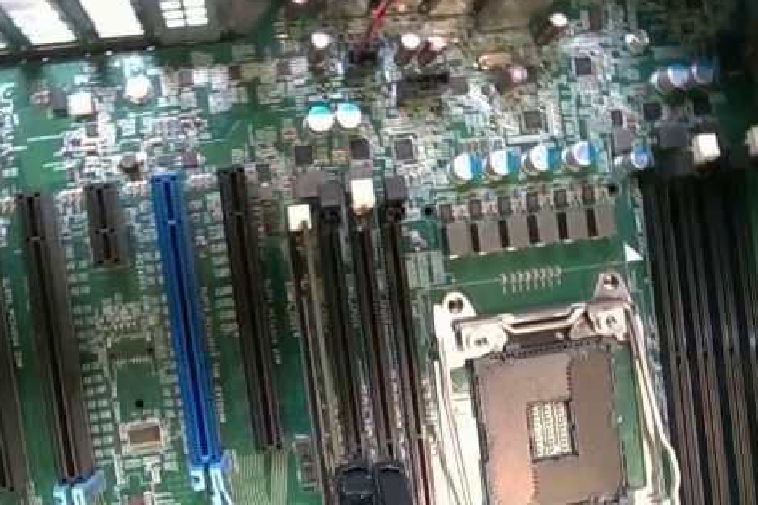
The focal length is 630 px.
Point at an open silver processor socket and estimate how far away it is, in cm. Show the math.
Position in the image: (544, 414)
Edge pixels: (440, 426), (657, 398)
Span in the image = √((657 - 440)² + (426 - 398)²) = 219 px
True span ≈ 7.7 cm
Depth = focal length · true span / span in the image = 630 · 7.7 / 219 = 22.2 cm
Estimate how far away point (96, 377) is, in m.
0.201
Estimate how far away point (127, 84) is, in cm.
19.9
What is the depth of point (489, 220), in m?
0.208
